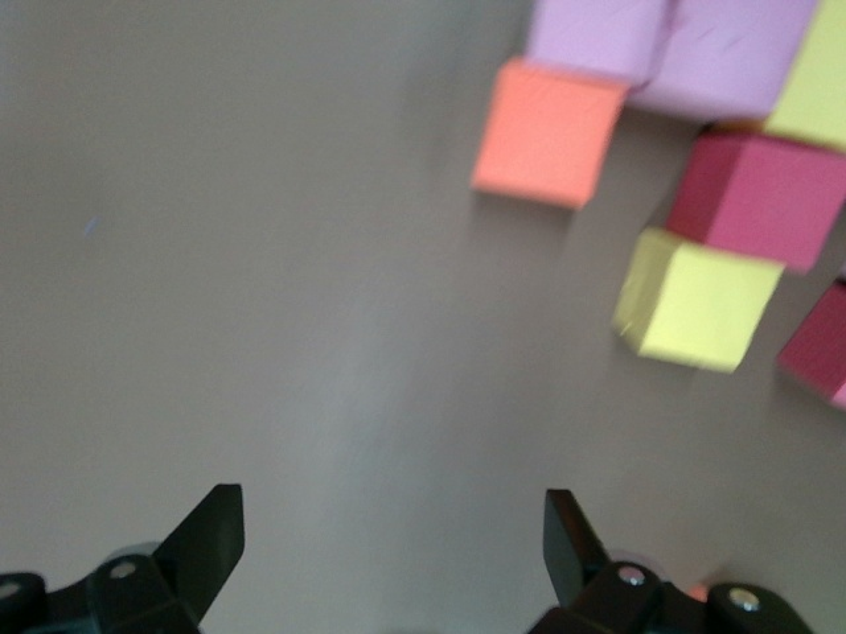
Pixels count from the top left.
Prompt: With depth held fixed, what translation aligns the gripper with the red block at pixel (812,355) (centimeters)?
Response: Right 25 cm and up 3 cm.

Prompt: With depth held fixed, what translation aligns the gripper with the pink block at pixel (762,197) (centimeters)?
Response: Right 18 cm and up 12 cm.

Prompt: With depth held fixed, what translation aligns the gripper with the orange block at pixel (550,118) (centimeters)?
Response: Right 7 cm and up 16 cm.

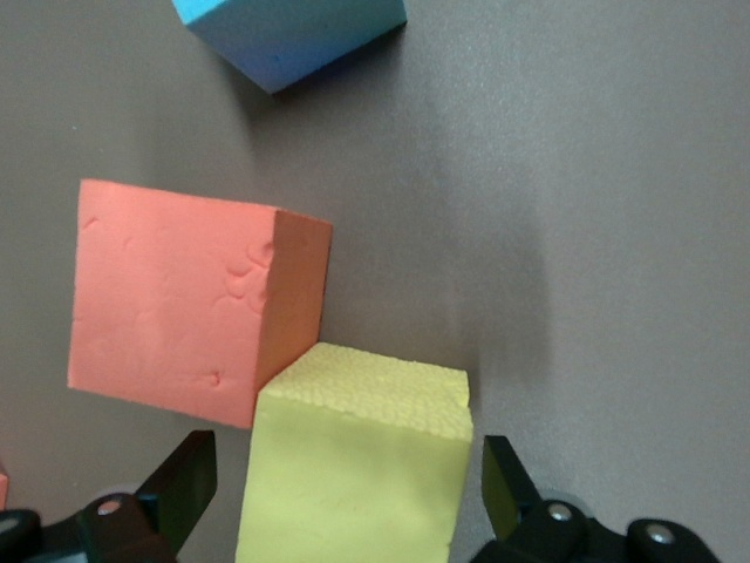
Prompt: With depth held fixed, what translation aligns the gripper with the light-blue cube (centimeters)?
Response: Left 2 cm and up 14 cm.

Prompt: With depth held fixed, what translation aligns the gripper with the reddish-pink block at pixel (199,302) (centimeters)?
Response: Left 4 cm and up 6 cm.

